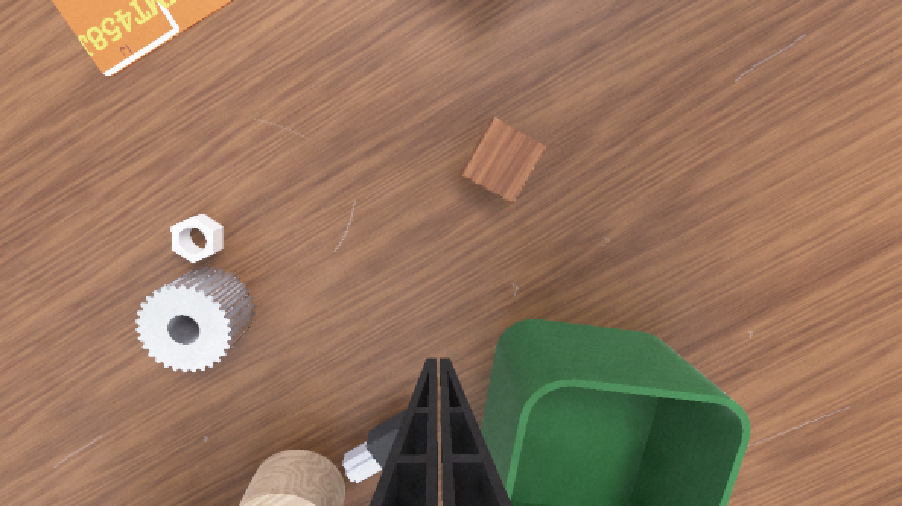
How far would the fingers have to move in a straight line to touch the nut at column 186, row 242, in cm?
Approximately 11.8 cm
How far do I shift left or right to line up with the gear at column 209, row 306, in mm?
Left: 84 mm
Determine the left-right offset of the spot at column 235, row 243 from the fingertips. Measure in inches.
Left: 3.3 in
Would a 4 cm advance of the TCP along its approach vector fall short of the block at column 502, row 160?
Yep
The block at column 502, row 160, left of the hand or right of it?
Right
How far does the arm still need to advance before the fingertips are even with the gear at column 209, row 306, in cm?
Approximately 3.7 cm
